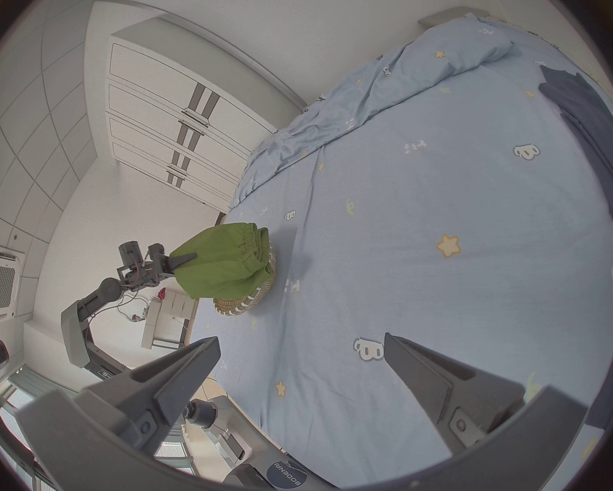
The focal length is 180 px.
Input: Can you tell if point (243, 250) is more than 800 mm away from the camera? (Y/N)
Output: N
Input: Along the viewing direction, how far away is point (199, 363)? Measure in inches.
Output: Roughly 2.4 in
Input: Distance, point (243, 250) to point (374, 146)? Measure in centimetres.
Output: Roughly 43.5 cm
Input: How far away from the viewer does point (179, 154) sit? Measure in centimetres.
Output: Roughly 140.3 cm
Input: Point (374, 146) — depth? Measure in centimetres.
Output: Roughly 42.5 cm
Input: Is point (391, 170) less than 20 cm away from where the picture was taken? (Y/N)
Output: N
